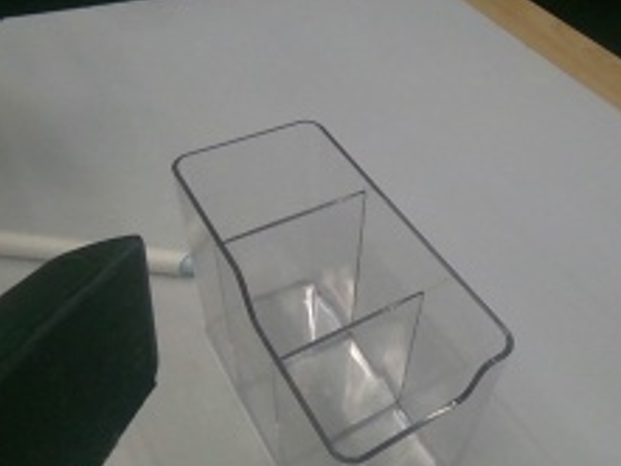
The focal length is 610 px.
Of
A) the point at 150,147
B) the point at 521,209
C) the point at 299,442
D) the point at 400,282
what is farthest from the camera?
the point at 150,147

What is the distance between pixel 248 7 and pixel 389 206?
0.38 m

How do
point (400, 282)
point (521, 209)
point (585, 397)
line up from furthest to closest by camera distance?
point (521, 209) > point (585, 397) > point (400, 282)

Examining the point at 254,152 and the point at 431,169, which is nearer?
the point at 254,152

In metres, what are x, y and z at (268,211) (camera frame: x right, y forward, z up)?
(-0.017, 0.264, 0.009)

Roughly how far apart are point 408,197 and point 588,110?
7.17 inches

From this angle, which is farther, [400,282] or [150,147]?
[150,147]

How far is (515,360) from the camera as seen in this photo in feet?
0.95

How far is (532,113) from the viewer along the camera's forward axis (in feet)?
1.43

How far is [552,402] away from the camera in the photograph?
274mm

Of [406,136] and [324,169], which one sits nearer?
[324,169]

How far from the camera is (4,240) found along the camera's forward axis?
0.33m

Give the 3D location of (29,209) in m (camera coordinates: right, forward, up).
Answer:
(-0.153, 0.355, 0.013)

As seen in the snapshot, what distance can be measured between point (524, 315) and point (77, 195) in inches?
10.10

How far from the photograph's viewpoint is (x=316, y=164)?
9.94 inches

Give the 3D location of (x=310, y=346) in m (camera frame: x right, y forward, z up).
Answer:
(0.001, 0.198, -0.036)

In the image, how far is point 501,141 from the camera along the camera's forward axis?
0.41 metres

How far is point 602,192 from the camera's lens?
0.38 metres

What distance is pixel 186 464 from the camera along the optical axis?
0.838 ft

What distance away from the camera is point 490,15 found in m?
0.58

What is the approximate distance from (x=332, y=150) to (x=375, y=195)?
2.9 cm

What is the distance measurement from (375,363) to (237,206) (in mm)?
92

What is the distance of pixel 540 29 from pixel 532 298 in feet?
1.17
